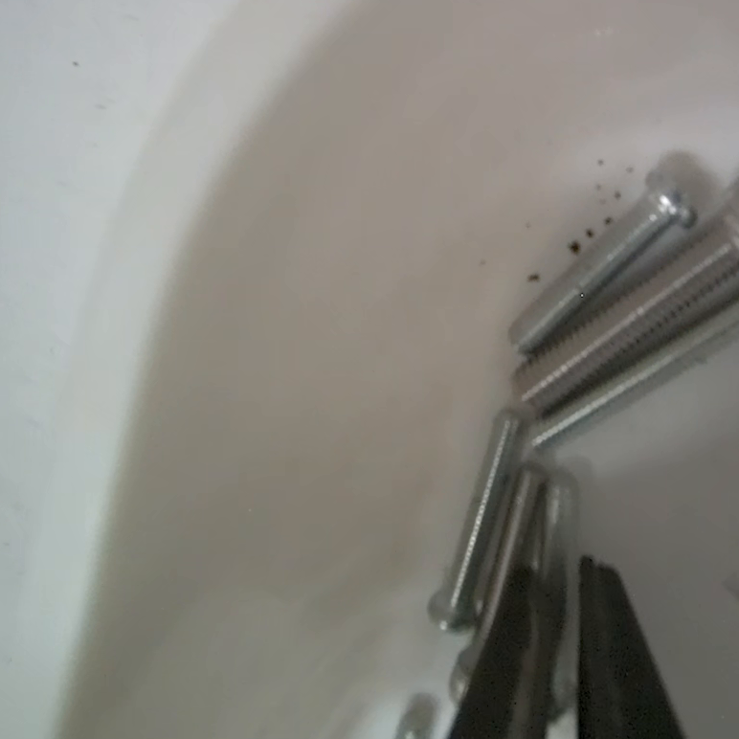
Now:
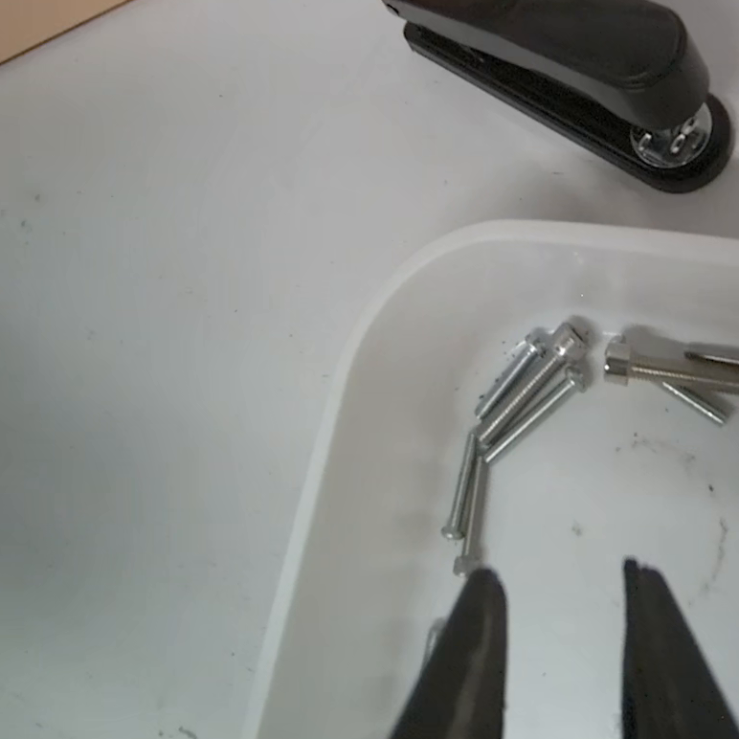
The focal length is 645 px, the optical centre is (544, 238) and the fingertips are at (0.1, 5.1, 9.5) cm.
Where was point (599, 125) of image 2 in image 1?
out of view
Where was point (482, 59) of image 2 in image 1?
out of view
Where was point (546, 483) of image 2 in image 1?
[677, 493]
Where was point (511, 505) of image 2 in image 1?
[593, 525]
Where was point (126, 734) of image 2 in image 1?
out of view
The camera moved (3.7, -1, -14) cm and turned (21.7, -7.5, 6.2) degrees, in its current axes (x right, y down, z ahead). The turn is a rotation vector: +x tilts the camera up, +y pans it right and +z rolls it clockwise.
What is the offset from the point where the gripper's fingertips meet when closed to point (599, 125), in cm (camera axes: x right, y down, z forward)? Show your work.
Same point in image 1: out of view, so can't triangulate
Depth ~ 24.0 cm
Right of the camera ~ 2.1 cm
Down from the camera ~ -3.9 cm
From the fingertips = (right, down, depth) - fingertips = (2.1, -3.9, 24.0) - (0.1, 5.1, 9.5) = (2.0, -9.0, 14.5) cm
Would closing now pinch that exact spot? no
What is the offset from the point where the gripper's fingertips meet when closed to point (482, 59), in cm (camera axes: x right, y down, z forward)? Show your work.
Same point in image 1: out of view, so can't triangulate
Depth ~ 25.9 cm
Right of the camera ~ -2.5 cm
Down from the camera ~ -6.7 cm
From the fingertips = (right, down, depth) - fingertips = (-2.5, -6.7, 25.9) - (0.1, 5.1, 9.5) = (-2.6, -11.8, 16.4) cm
Would closing now pinch that exact spot? no
